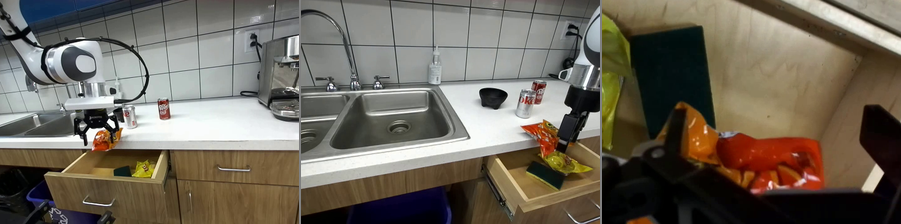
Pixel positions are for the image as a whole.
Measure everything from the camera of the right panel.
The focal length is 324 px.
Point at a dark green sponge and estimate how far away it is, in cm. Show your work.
Pixel: (671, 65)
Endpoints: (639, 87), (709, 76)
Size in pixels = sqrt((709 - 639)^2 + (87 - 76)^2) = 71 px
True size ≈ 6.8 cm
Distance = focal length * true size / size in pixels = 324 * 6.8 / 71 = 31.0 cm
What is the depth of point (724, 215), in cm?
7.7
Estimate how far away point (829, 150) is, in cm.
35.0
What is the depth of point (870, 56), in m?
0.34
